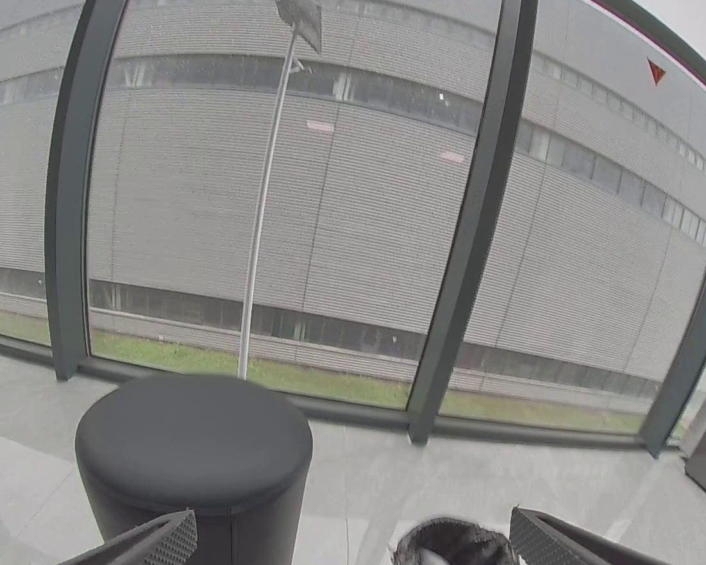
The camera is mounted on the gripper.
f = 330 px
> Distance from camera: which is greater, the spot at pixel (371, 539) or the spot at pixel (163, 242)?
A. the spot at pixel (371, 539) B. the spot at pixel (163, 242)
B
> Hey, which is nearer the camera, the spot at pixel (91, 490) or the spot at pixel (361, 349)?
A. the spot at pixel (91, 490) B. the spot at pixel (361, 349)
A
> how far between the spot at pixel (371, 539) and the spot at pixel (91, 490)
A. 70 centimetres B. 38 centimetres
A
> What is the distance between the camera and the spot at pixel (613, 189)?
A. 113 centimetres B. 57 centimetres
A
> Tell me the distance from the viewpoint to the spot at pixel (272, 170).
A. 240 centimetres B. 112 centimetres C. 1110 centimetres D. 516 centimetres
B
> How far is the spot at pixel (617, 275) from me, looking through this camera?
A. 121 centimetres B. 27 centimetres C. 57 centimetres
A
